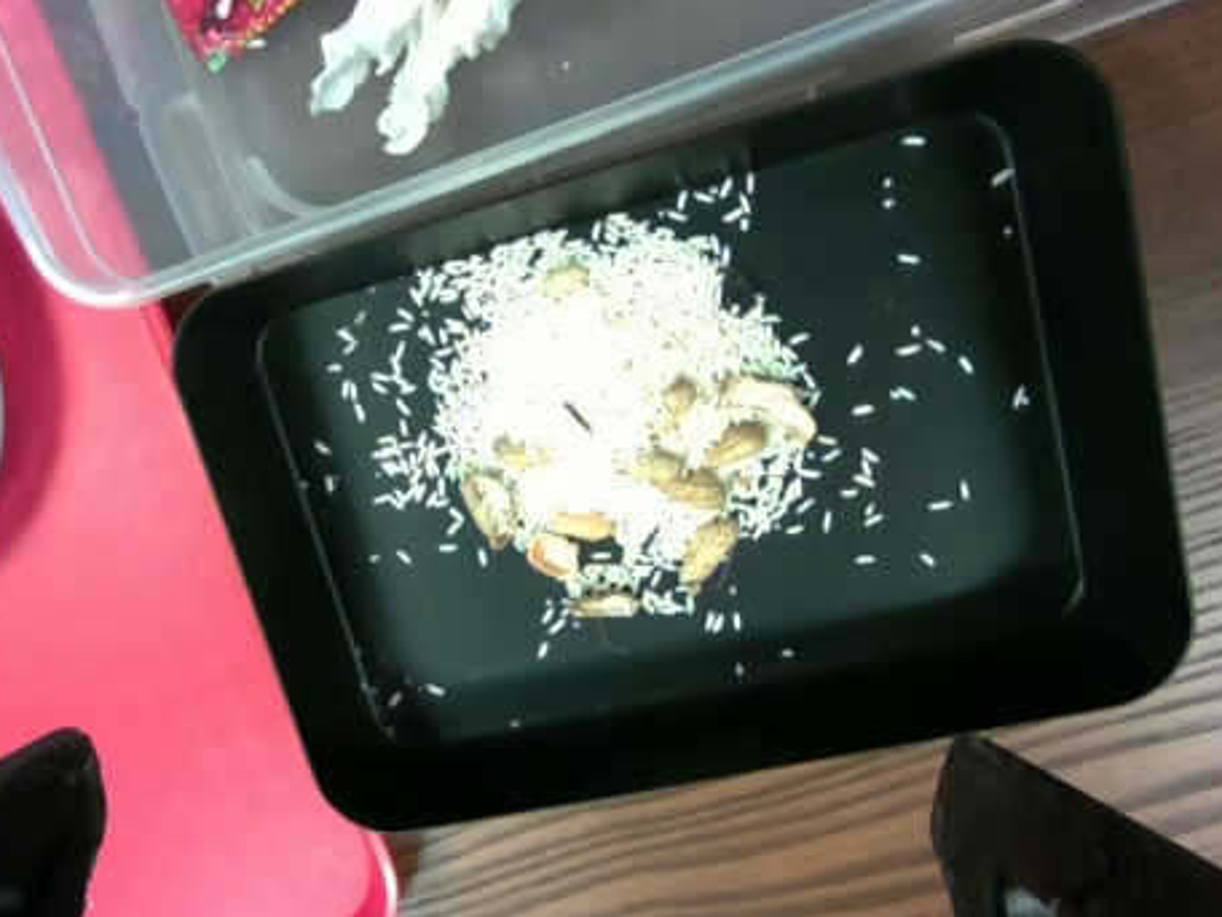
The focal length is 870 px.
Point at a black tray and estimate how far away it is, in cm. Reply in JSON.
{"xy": [896, 650], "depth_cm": 28.9}
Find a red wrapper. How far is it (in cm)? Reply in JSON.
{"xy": [223, 14], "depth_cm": 26.3}
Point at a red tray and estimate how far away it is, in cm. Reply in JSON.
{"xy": [81, 628], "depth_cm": 33.2}
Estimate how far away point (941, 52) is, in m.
0.252
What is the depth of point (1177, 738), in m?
0.283
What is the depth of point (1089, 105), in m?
0.222
